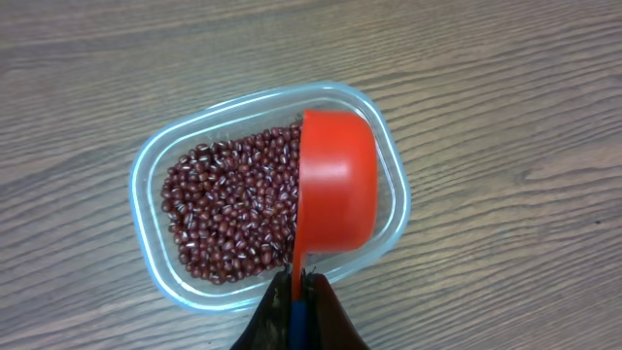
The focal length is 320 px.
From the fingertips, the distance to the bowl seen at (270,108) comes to 5.0 in.
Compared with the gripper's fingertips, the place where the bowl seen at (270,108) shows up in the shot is higher.
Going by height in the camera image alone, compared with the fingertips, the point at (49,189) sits higher.
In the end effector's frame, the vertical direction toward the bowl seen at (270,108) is up.
